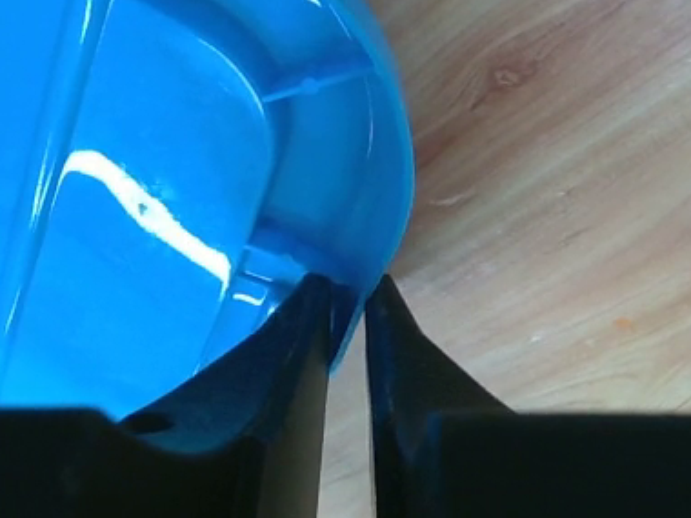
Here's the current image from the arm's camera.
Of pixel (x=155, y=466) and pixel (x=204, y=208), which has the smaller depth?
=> pixel (x=155, y=466)
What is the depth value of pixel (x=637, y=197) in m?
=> 0.132 metres
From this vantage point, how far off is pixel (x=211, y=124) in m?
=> 0.125 metres
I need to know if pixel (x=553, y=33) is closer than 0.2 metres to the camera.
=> yep
